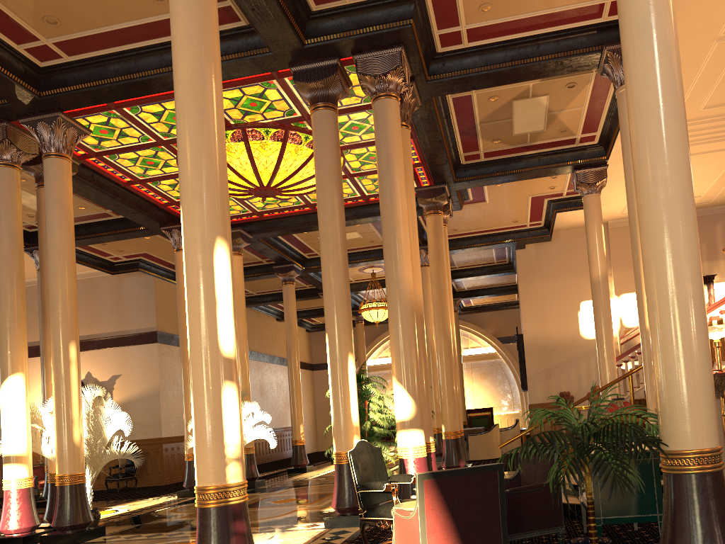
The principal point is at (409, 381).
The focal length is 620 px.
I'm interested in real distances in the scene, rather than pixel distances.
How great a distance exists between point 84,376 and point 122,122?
10.3 metres

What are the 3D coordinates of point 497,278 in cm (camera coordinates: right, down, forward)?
(322, -390, 2333)

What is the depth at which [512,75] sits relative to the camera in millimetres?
8588

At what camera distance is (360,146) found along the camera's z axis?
430 inches

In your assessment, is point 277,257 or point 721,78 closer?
point 721,78

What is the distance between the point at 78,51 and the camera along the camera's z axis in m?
7.70

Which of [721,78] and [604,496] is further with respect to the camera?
[721,78]

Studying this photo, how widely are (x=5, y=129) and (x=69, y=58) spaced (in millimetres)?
1631

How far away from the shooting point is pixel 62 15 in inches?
277

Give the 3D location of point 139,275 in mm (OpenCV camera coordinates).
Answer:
(-7805, -3040, 17575)

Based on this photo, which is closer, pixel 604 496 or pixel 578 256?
pixel 604 496

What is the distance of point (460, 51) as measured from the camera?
837 cm

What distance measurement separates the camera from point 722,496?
379cm

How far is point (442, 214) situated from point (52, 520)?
9.19 meters

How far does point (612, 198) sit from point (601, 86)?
6.23 m

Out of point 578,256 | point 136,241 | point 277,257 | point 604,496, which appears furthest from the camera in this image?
point 578,256

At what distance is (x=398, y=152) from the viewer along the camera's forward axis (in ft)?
25.6

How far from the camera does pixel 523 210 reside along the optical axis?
50.8ft

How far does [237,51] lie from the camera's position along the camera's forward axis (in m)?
7.64

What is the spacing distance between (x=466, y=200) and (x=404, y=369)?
797 centimetres

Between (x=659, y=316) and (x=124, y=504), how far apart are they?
11950 mm

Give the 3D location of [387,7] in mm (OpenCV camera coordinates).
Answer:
(-338, -4427, 7284)

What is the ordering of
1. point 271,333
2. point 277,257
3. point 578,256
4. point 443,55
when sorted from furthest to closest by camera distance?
point 271,333 → point 578,256 → point 277,257 → point 443,55
